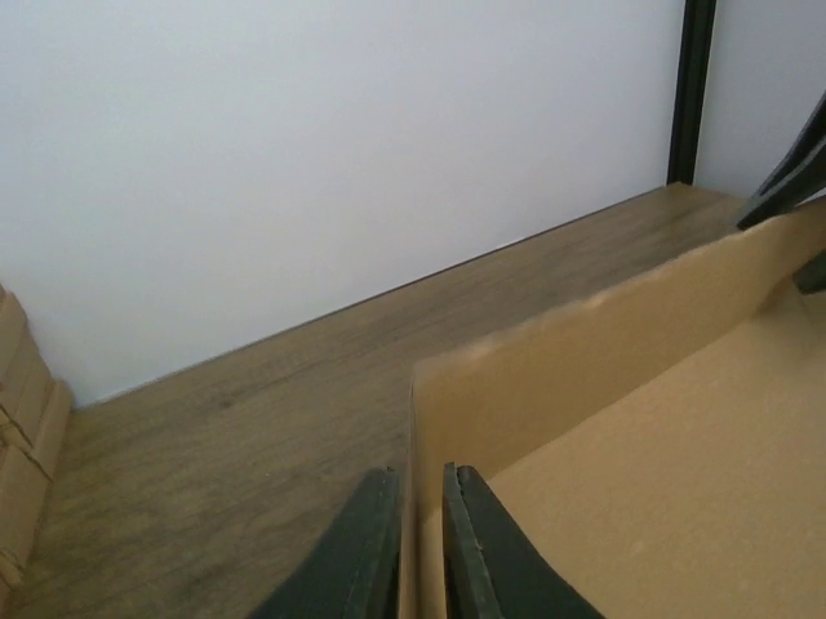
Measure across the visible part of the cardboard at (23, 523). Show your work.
Real size ≈ 9.1 cm
Opposite edges: (23, 454), (23, 566)
Size in pixels = 566 - 454 = 112 px
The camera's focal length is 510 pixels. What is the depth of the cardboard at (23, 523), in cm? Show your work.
Depth = focal length * real size / size in pixels = 510 * 9.1 / 112 = 41.4 cm
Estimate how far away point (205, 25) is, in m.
0.48
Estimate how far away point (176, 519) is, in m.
0.39
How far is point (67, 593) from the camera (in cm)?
34.6
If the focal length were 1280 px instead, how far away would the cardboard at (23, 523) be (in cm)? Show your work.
Depth = focal length * real size / size in pixels = 1280 * 9.1 / 112 = 104.0 cm
